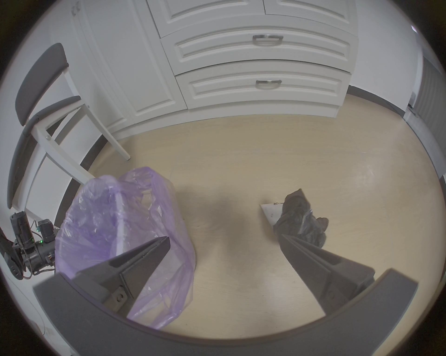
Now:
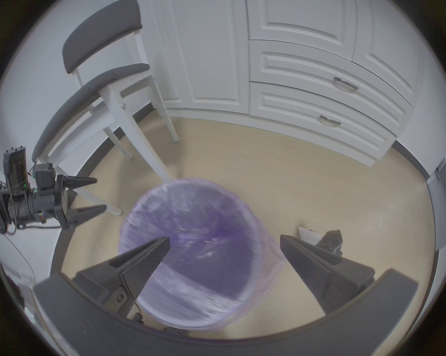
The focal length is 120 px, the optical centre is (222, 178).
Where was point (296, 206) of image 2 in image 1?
[254, 182]
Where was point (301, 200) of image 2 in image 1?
[259, 173]
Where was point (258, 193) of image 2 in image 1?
[207, 182]
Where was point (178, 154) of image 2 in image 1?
[130, 170]
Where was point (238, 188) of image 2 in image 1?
[186, 183]
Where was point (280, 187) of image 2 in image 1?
[231, 168]
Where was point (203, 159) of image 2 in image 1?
[151, 167]
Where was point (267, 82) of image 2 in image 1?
[190, 70]
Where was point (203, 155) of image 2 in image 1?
[151, 163]
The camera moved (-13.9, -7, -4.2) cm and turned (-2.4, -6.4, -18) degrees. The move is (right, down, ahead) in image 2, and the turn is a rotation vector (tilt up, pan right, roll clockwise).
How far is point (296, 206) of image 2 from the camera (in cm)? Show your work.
In image 1: (254, 182)
Lens distortion: too large to triangulate
Depth by eye ≈ 39.2 cm
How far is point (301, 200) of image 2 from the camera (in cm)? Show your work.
In image 1: (259, 173)
Lens distortion: too large to triangulate
Depth by eye ≈ 40.1 cm
